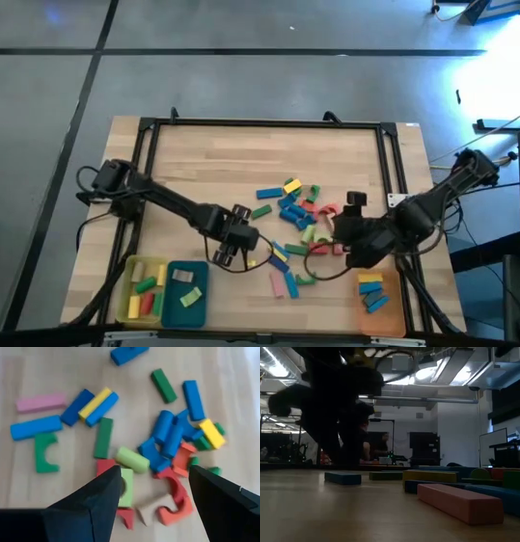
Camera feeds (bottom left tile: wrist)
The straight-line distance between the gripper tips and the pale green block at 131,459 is twenty centimetres.
